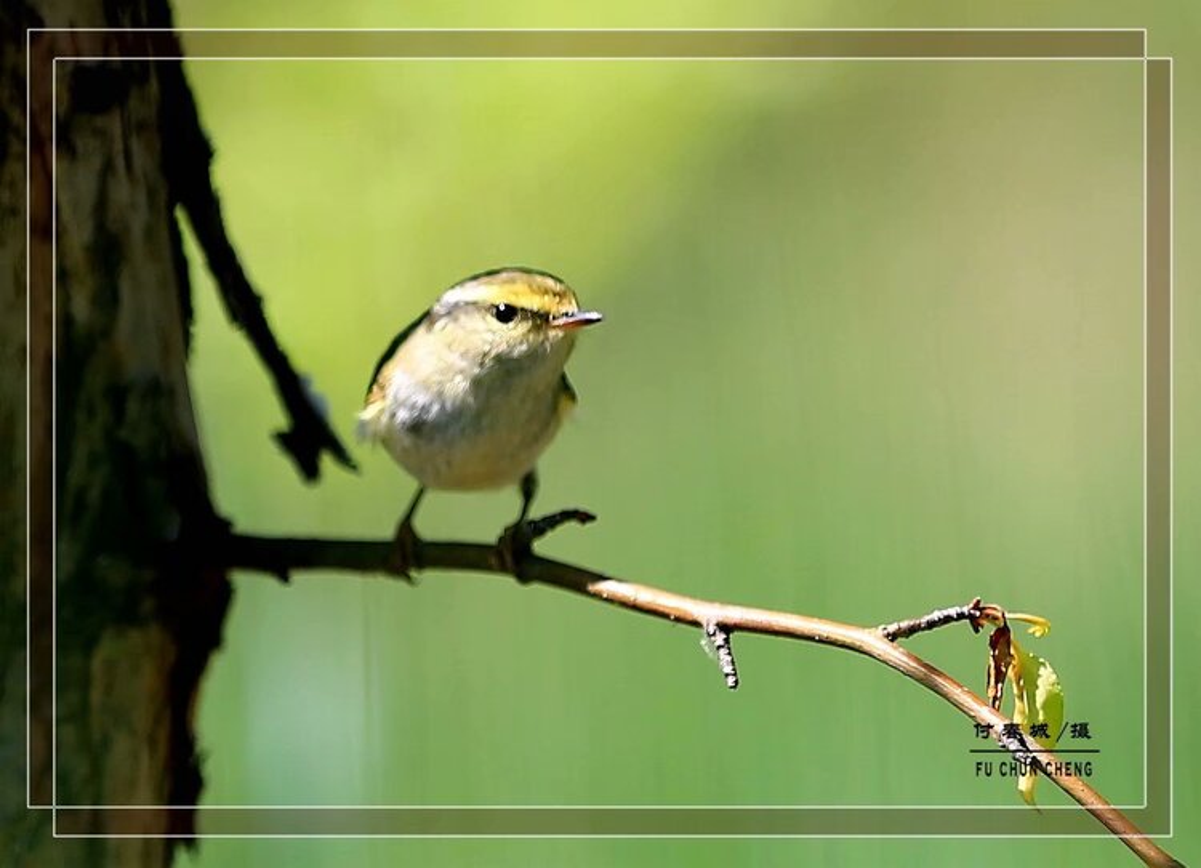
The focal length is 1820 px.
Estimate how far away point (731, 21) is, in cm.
33.5
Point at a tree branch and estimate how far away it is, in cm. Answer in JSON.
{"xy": [234, 277], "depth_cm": 33.0}
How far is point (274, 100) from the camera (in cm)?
32.9
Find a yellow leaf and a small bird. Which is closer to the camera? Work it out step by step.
Yellow leaf: at (1035, 707), depth ~ 29.7 cm
Small bird: at (477, 389), depth ~ 34.7 cm
Depths: 29.7 < 34.7
Closer to the camera: yellow leaf
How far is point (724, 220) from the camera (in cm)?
33.4
